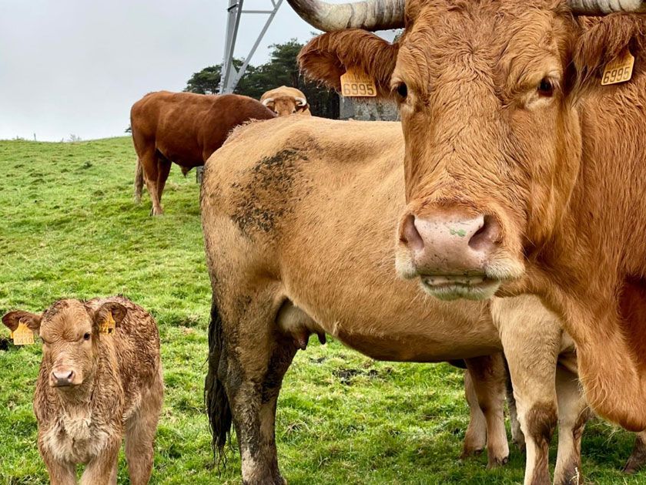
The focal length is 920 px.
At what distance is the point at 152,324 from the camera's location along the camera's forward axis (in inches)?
289

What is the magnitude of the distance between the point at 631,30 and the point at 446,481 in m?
4.24

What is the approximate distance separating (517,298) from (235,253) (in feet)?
7.68

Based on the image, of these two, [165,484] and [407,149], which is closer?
[407,149]

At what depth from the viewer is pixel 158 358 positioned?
7160 mm

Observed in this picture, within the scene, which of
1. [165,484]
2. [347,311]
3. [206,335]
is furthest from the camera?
[206,335]

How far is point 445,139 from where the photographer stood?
118 inches

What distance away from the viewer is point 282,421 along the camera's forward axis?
324 inches

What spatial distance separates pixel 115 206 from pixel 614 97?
17153 mm

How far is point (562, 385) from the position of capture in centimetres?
564

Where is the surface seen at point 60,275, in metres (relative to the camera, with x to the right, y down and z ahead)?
(-4.04, 0.51, 13.99)

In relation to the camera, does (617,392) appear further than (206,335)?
No

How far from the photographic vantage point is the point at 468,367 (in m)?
6.83

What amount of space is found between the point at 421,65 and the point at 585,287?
3.70ft

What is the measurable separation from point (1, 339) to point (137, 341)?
14.2 feet

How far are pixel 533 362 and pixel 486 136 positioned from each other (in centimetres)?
226

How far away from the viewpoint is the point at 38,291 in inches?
511

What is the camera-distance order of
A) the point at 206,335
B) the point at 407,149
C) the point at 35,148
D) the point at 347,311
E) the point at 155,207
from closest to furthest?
the point at 407,149 → the point at 347,311 → the point at 206,335 → the point at 155,207 → the point at 35,148

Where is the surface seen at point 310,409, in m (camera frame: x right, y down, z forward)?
(-0.11, 1.54, 8.48)

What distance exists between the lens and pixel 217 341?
706cm

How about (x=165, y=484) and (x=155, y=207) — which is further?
(x=155, y=207)

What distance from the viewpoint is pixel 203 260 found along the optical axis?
14409mm

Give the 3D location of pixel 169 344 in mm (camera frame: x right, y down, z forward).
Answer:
(-1747, 1153, 10372)
